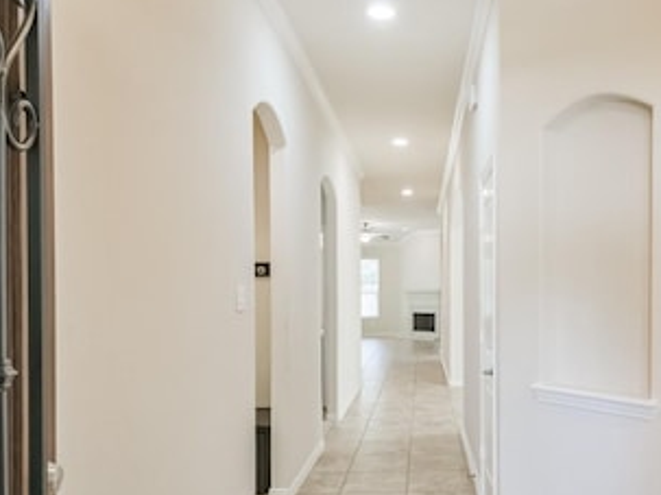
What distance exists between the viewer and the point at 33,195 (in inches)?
50.8

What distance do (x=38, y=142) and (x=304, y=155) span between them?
3097 mm

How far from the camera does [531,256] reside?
2541mm

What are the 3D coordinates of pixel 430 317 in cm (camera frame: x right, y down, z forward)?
(281, 192, 1547)

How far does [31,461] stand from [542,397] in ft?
6.50

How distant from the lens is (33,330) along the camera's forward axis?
127 centimetres

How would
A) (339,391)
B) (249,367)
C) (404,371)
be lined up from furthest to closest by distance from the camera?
(404,371)
(339,391)
(249,367)

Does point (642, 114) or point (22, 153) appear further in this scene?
point (642, 114)

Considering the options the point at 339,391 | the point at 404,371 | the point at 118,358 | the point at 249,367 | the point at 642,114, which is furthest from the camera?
the point at 404,371

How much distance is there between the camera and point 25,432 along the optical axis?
1.22m

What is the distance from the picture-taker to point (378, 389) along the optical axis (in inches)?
305

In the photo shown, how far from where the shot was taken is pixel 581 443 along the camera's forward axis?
2.31 m

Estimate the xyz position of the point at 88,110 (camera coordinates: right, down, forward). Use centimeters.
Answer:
(-59, -34, 164)

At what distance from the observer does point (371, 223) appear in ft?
41.9

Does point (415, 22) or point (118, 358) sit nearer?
point (118, 358)

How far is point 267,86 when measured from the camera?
336cm

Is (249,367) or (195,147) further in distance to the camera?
(249,367)

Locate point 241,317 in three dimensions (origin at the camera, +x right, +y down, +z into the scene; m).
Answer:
(-0.40, 0.35, 2.91)

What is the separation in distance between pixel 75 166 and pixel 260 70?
185 cm

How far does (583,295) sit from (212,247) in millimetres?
1588

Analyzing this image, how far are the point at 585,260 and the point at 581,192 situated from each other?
0.30 m

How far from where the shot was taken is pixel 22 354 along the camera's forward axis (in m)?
1.24

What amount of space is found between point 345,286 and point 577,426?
167 inches
